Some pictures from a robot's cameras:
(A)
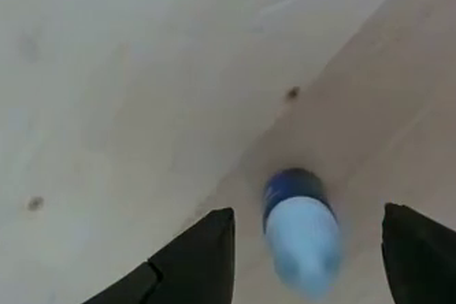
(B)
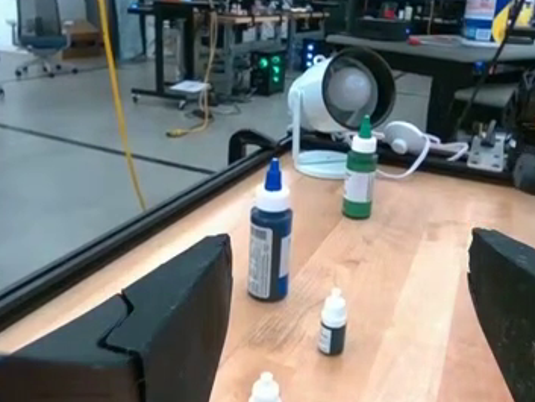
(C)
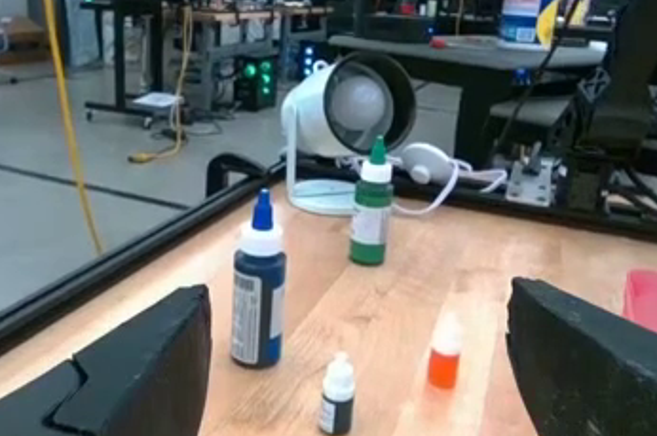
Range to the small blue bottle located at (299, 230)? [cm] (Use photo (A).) ~9.7 cm.
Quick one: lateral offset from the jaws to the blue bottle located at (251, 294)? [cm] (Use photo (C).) Left by 4.0 cm.
